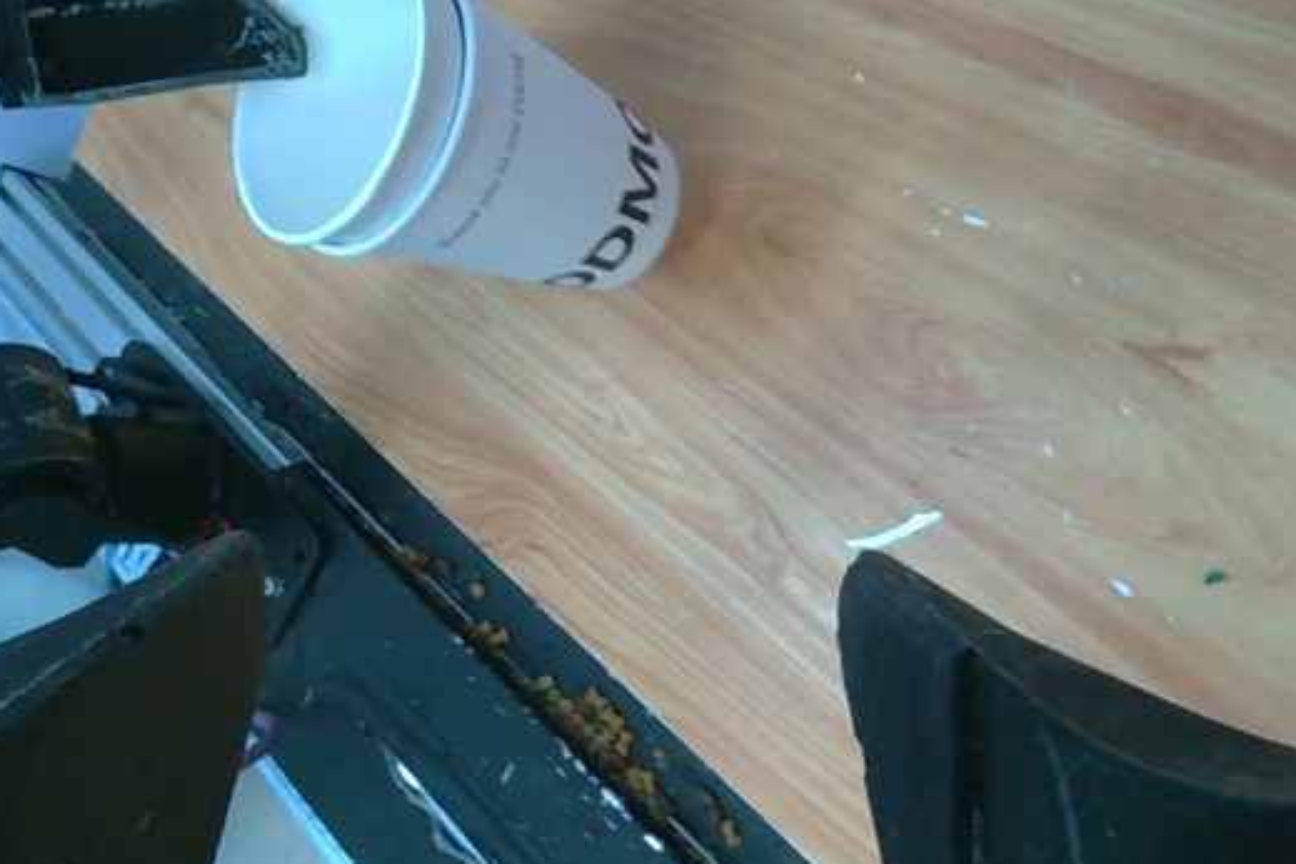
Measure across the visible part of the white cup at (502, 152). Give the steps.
Real span ≈ 12.7 cm
Opposite edges: (306, 77), (674, 218)
Span in pixels = √((674 − 306)² + (218 − 77)²) = 394 px
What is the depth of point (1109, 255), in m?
0.33
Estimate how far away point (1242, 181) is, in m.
0.31
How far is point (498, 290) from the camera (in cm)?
46.6
